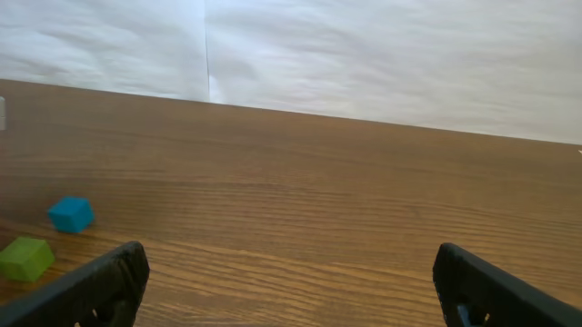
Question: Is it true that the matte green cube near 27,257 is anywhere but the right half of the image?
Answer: Yes

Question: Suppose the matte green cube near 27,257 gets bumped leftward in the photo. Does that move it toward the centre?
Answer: No

